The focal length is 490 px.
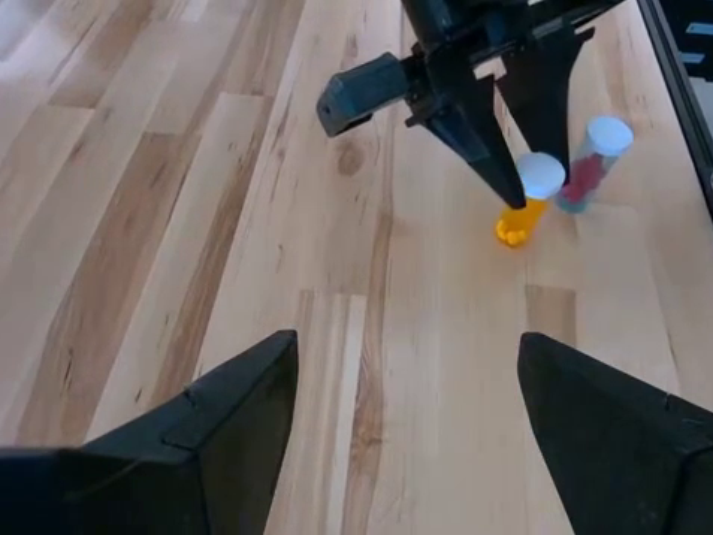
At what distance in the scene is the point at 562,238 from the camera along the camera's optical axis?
311mm

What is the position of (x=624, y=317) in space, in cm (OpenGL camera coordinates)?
(15.9, -3.0, -28.1)

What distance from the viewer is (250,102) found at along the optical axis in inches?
14.83

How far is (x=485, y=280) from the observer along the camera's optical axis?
29.4 centimetres

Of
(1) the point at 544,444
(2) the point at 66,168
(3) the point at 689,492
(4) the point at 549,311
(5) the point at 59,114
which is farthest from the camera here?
(5) the point at 59,114

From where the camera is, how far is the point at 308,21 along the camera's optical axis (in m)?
0.434

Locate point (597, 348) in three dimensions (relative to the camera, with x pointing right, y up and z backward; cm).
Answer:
(13.8, -4.7, -27.0)

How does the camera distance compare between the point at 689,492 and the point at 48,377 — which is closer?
the point at 689,492

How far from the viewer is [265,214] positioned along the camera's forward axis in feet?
1.048

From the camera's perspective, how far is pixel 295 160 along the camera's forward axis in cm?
34.5

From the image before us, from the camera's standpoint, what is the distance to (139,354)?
26.9cm

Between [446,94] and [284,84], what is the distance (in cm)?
21.1

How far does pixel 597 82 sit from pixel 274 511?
39.5 centimetres

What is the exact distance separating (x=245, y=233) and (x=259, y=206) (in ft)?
0.075

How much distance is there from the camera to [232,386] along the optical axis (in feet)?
0.248

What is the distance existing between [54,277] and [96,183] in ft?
0.244

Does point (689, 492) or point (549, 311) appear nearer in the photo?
point (689, 492)

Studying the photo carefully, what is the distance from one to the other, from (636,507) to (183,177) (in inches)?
12.88

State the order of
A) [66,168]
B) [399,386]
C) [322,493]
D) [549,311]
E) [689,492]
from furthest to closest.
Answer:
[66,168] > [549,311] > [399,386] > [322,493] > [689,492]

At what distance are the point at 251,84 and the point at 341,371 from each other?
249 millimetres

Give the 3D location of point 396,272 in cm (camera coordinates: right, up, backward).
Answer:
(2.5, -0.3, -29.7)

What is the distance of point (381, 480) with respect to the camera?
0.235 m

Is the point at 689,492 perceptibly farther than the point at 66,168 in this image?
No
